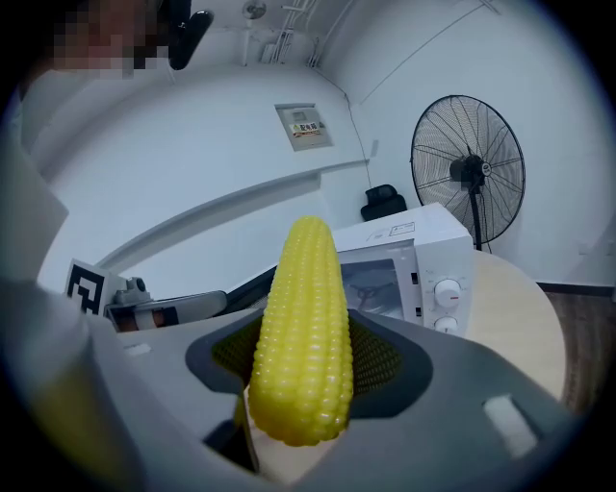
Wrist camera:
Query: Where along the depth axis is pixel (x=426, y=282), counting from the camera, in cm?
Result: approximately 17.9 cm
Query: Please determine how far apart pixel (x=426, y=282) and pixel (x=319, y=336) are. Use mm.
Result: approximately 208 mm
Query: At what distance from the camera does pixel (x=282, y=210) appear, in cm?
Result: approximately 122.7 cm
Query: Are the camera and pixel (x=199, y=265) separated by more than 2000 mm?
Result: no
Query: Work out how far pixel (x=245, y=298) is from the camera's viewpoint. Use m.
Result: approximately 0.333 m
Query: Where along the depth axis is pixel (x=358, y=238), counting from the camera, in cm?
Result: approximately 32.8 cm
